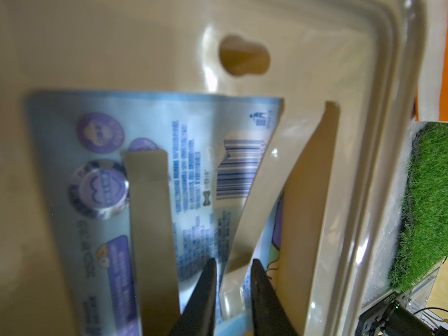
Prompt: Distance of the blue-wrapped pack near (193, 174) from the gripper fingertips? Use cm.
Response: 5.1 centimetres

